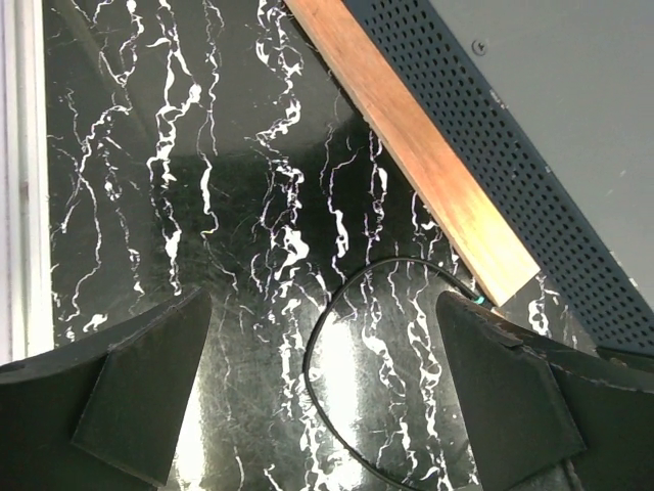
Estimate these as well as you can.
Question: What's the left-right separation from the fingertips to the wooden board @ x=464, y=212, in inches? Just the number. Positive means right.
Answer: +6.3

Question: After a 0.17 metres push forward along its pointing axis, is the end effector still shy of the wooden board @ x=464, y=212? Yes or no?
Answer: yes

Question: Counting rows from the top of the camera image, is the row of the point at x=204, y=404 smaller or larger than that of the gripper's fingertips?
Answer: larger

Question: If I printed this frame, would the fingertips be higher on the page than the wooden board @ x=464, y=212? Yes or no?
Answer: no

